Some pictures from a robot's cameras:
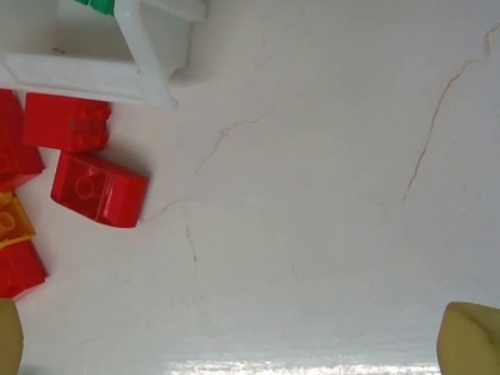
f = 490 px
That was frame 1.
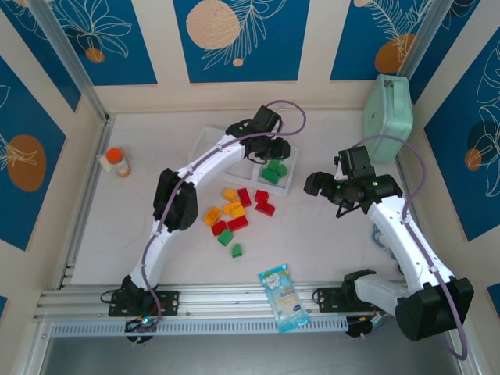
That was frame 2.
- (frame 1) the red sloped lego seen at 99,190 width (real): 4 centimeters
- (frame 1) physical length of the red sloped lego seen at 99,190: 6 centimeters
